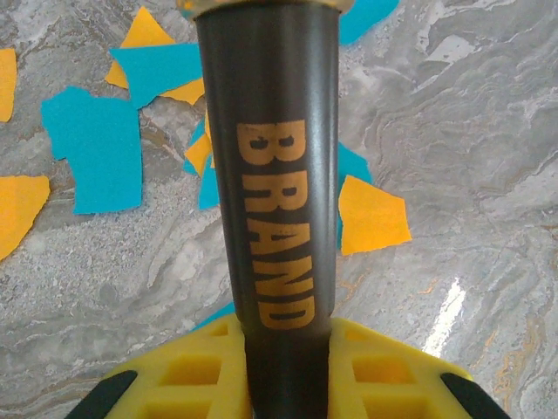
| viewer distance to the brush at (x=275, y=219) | 60 mm |
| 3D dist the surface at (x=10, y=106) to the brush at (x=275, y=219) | 250 mm |
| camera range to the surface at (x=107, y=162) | 216 mm |
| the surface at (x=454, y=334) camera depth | 205 mm |
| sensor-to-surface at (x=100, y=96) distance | 226 mm |
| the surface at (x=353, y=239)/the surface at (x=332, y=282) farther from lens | the surface at (x=353, y=239) |
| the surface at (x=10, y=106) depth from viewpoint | 222 mm |
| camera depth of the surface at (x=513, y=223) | 220 mm |
